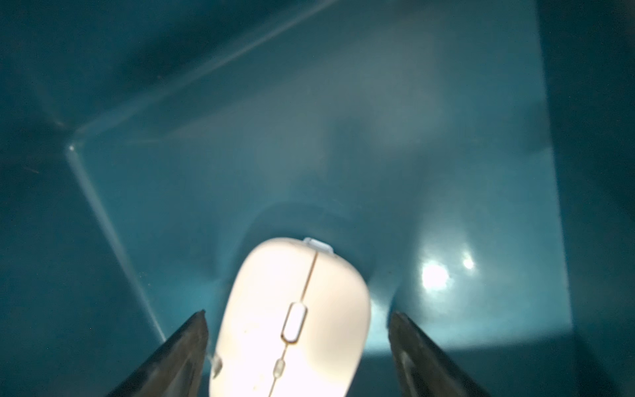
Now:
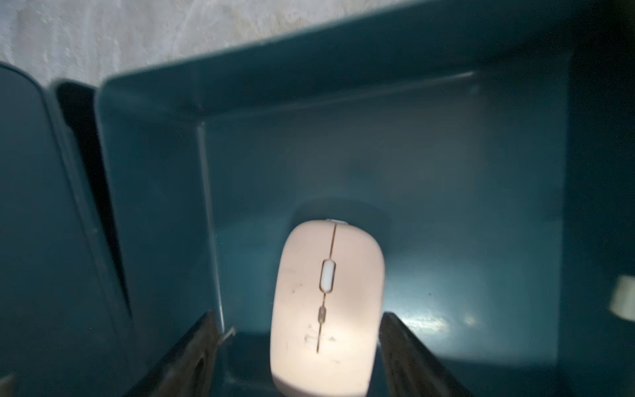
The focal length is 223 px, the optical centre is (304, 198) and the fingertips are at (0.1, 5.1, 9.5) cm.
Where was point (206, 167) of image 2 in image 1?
[100, 200]
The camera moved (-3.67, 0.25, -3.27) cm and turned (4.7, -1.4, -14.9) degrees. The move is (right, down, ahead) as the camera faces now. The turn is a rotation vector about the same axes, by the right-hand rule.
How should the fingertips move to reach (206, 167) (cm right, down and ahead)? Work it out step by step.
Match in image 1: (100, 200)
Lens distortion: small
Without the rotation = (100, 200) rotated by (-4.7, 1.4, 14.9) degrees = (115, 167)
Shift in x = 115 - 206 = -91 px
Pixels from centre = 115 - 304 = -189 px
Depth = (focal length · move right - pixels from centre · move ahead) / shift = (223 · (-3.67) - (-189) · (-3.27)) / (-91) = (-818.41 - 618.03) / (-91) = -1436.44 / (-91) = 15.8 cm
Right of the camera ≈ -6.9 cm
Down from the camera ≈ -2.0 cm
Offset = (right, down, depth) - fingertips = (-6.9, -2.0, 15.8) - (0.1, 5.1, 9.5) = (-7.0, -7.1, 6.3) cm
Between the fingers? no
